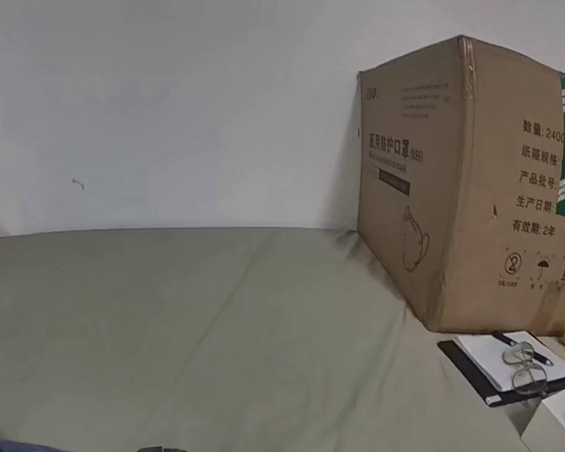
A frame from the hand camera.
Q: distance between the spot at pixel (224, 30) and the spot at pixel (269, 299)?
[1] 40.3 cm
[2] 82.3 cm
2
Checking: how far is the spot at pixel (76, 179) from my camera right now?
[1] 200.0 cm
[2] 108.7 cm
2
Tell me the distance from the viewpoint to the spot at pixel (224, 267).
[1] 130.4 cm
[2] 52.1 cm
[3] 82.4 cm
3
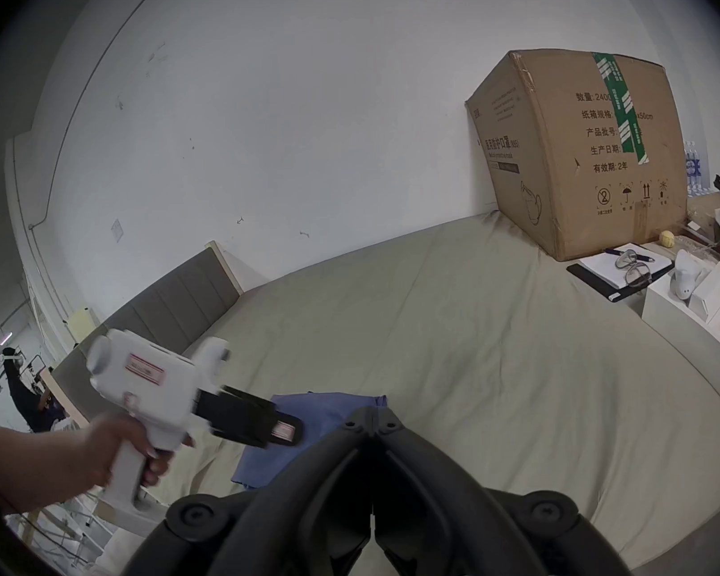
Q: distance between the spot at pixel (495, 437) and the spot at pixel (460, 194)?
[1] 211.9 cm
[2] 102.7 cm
2
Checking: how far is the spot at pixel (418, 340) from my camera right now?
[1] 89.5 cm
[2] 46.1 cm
2
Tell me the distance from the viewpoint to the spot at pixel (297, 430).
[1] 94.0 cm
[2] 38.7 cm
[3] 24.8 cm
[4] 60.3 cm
3
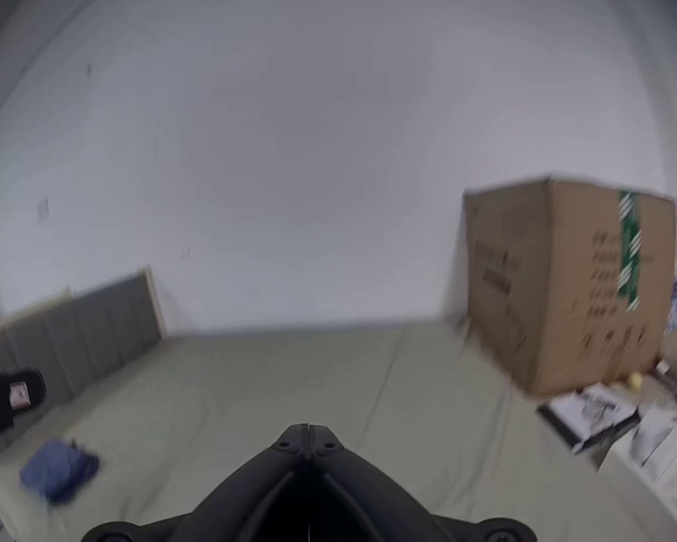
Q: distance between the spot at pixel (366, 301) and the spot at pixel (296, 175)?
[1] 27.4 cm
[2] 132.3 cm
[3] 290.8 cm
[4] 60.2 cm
4
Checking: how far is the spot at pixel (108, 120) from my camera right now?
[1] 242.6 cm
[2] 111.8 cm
2
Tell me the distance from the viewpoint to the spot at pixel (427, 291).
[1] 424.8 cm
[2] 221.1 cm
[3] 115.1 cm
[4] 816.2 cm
3
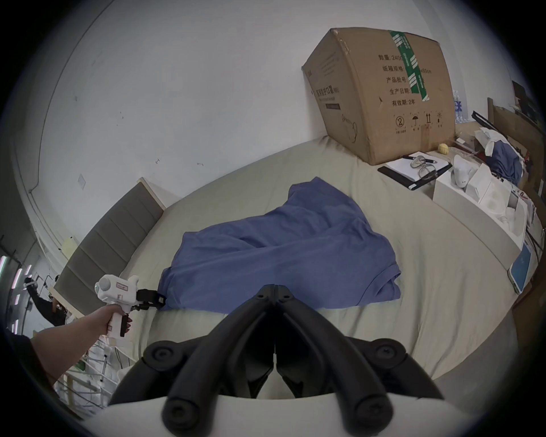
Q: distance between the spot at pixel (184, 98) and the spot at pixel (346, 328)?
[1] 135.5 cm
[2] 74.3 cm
1
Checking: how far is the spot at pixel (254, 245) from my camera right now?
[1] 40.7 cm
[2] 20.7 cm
1
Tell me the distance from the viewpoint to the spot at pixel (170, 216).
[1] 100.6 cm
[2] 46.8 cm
1
